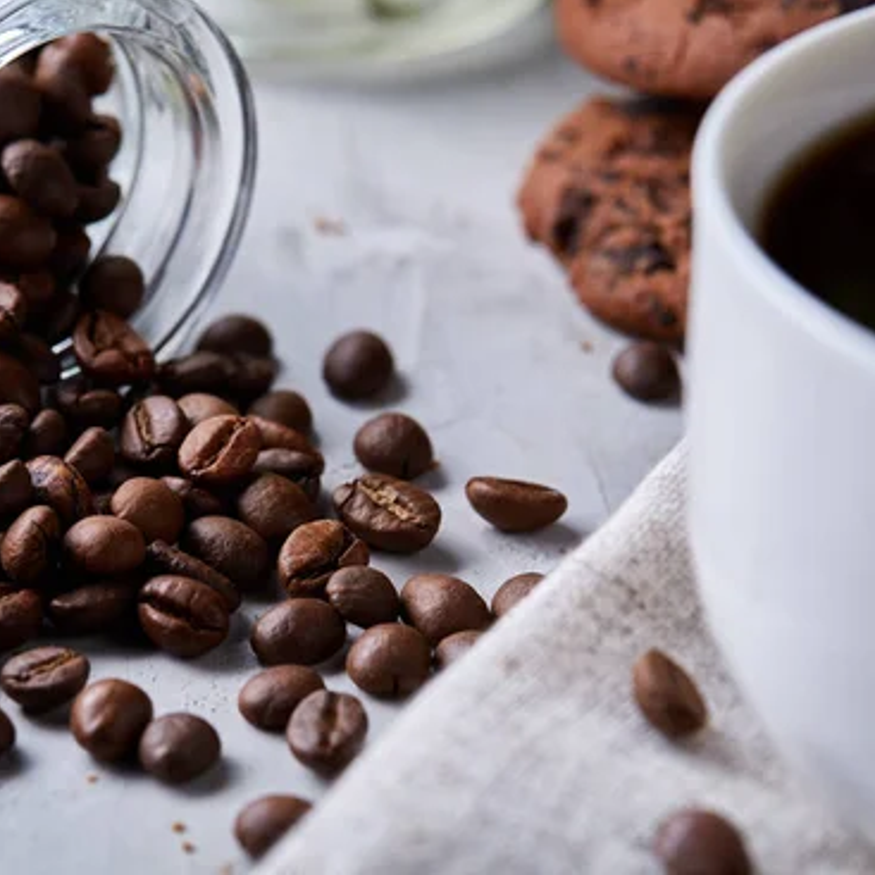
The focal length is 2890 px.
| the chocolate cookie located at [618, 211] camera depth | 14 in |
